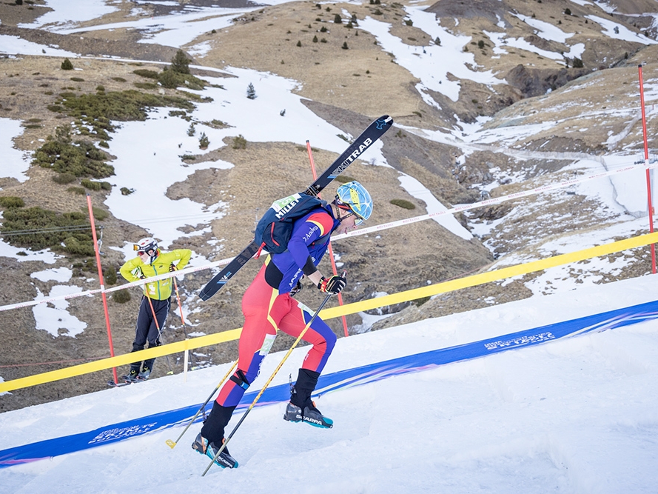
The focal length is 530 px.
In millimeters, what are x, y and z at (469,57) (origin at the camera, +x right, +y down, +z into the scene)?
(17183, -23140, 64894)

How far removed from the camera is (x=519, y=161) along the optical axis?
106 feet

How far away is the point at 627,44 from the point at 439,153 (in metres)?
48.9

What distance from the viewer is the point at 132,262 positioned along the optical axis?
9.41 m

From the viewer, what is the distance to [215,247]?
20.0 m

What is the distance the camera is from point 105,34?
69.2 m

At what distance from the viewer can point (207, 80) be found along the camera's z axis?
40.8 metres

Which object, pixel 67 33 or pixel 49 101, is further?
pixel 67 33

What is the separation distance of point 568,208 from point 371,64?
39456mm

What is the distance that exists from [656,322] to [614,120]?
103 ft

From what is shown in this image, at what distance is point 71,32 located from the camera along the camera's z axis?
7480 cm

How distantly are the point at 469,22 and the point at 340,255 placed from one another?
68113mm

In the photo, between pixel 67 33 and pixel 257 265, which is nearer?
pixel 257 265

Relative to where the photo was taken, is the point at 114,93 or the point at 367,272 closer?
the point at 367,272

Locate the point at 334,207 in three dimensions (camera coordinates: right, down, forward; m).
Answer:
(0.05, -0.36, 4.85)

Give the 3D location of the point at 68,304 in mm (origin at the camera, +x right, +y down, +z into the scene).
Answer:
(-7817, 1712, 16018)

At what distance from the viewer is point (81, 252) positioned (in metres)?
18.4

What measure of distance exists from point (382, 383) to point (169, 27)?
262 ft

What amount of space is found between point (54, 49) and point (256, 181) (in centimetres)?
4186

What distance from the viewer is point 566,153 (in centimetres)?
2967

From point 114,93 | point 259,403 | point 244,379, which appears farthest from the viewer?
point 114,93

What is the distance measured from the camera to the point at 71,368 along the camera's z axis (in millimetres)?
7163

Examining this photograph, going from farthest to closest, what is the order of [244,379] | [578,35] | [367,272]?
[578,35] → [367,272] → [244,379]
